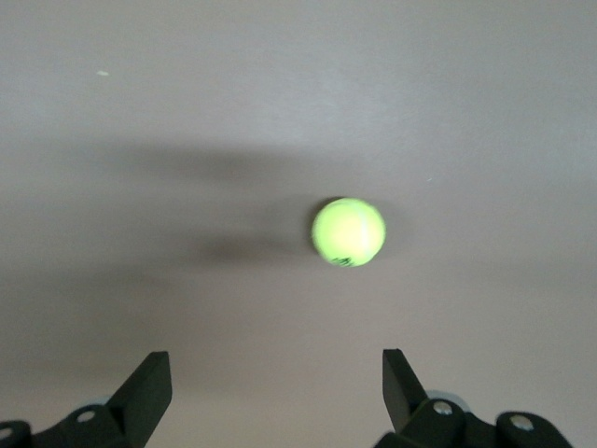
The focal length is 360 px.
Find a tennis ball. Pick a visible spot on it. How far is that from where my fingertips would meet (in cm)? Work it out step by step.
Where the fingertips would meet: pixel (276, 356), depth ≈ 16.4 cm
Tennis ball: pixel (349, 226), depth ≈ 33.3 cm
Ahead = object depth − fingertip depth = 33.3 − 16.4 = 16.9 cm
Right of the fingertips ≈ 5.5 cm
Down from the fingertips ≈ -5.9 cm
Distance = √(ahead² + right² + down²) = √(16.9² + 5.5² + (-5.9)²) = 18.7 cm
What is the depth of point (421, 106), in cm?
36.0
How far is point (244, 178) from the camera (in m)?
0.367
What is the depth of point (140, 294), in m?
0.389
